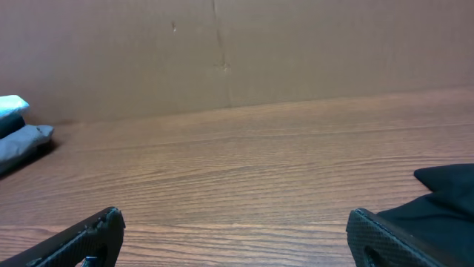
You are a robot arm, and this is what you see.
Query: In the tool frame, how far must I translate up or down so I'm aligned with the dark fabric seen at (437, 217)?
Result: 5.2 inches down
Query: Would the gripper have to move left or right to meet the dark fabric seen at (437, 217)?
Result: Right
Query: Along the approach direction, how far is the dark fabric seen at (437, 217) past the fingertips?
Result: 5.5 inches
